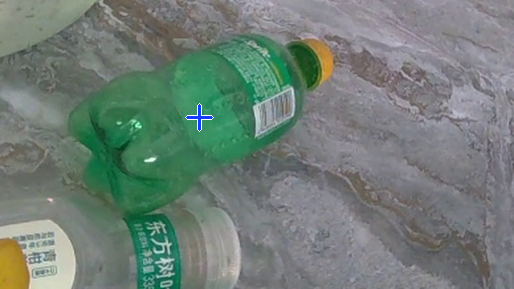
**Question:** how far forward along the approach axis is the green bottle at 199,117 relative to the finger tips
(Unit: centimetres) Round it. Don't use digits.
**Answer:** thirteen centimetres

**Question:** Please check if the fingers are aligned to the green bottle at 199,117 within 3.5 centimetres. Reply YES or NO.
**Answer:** NO

